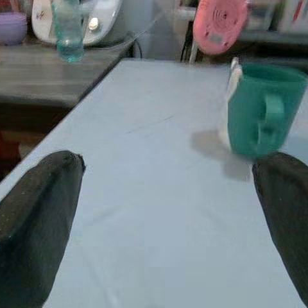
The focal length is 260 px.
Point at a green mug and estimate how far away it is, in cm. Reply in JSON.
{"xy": [264, 109], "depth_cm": 25.7}
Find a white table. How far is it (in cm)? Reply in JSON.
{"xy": [151, 193], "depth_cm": 25.6}
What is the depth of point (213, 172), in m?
0.288
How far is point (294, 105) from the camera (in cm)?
25.7
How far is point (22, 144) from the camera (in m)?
1.069
